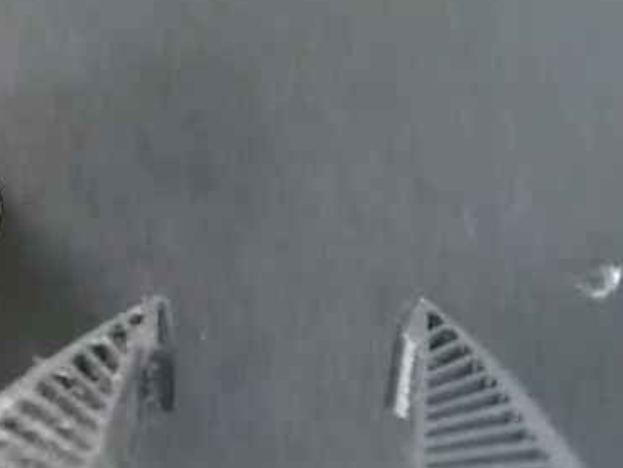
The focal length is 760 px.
range to the spot at pixel (287,132) = 0.328 metres
the spot at pixel (325,73) distance from viewpoint = 0.338 metres
closest to lens, the spot at pixel (233,438) or the spot at pixel (483,125) = The spot at pixel (233,438)
